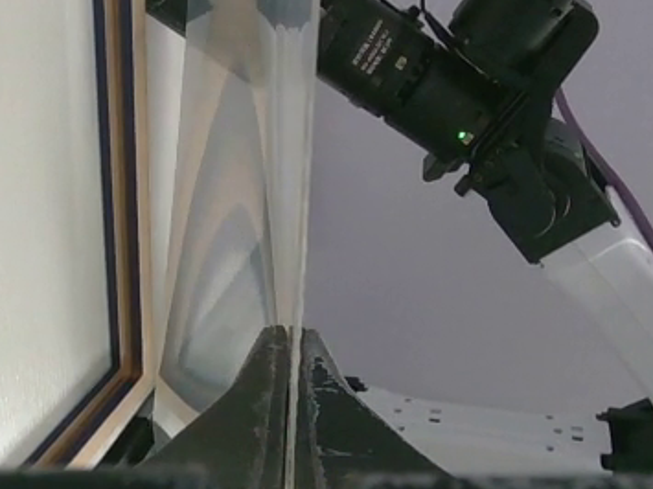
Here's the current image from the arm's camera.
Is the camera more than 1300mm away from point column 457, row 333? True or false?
False

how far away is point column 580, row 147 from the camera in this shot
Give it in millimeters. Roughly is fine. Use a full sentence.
The camera sees point column 580, row 147 at a depth of 446mm.

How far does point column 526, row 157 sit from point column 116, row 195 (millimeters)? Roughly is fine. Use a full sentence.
The direct distance between point column 116, row 195 and point column 526, row 157 works out to 240mm.

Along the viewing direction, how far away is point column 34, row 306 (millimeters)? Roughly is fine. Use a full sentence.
Along the camera's viewing axis, point column 34, row 306 is 364mm out.

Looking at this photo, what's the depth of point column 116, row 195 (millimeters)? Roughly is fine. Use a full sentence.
Point column 116, row 195 has a depth from the camera of 418mm.

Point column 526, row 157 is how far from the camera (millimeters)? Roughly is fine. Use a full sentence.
The distance from the camera to point column 526, row 157 comes out to 421mm.

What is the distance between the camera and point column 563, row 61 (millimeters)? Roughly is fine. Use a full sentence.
The range from the camera to point column 563, row 61 is 399mm.

